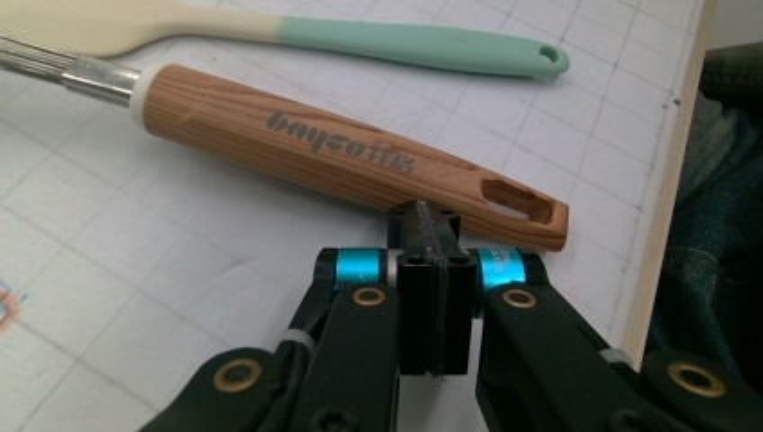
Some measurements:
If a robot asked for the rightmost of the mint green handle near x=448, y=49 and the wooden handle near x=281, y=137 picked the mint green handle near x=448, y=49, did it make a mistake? no
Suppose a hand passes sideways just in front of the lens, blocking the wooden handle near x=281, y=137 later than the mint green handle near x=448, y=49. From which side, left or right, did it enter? right
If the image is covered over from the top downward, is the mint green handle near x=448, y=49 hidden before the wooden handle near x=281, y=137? yes
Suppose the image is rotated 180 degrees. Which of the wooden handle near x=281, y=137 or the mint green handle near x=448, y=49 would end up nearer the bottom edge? the mint green handle
